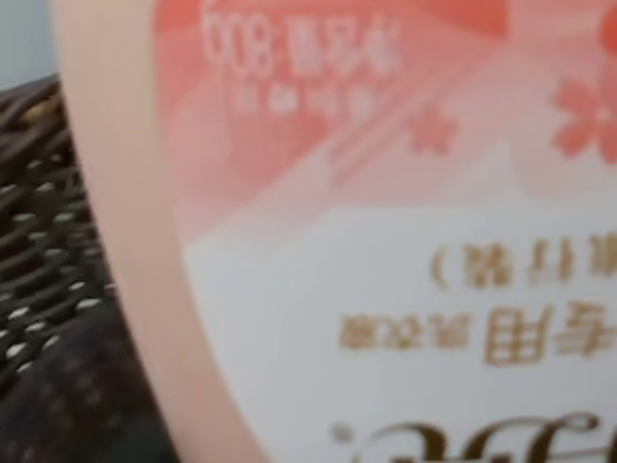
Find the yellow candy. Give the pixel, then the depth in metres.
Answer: Not in this picture.
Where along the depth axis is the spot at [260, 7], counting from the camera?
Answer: 0.068 m.
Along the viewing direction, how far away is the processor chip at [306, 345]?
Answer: No processor chip in this image.
